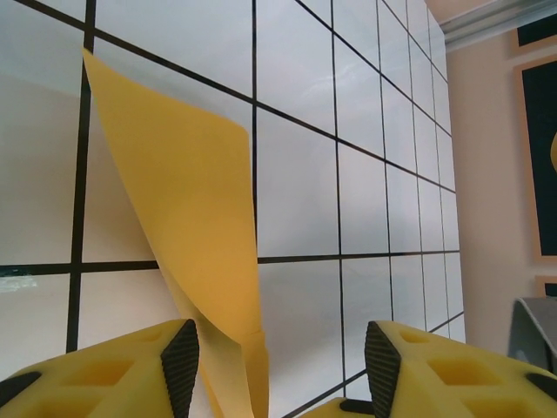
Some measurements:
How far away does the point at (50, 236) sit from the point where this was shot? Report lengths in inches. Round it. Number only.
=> 5
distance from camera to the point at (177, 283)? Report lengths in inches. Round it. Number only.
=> 6
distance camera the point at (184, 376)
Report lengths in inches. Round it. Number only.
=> 3
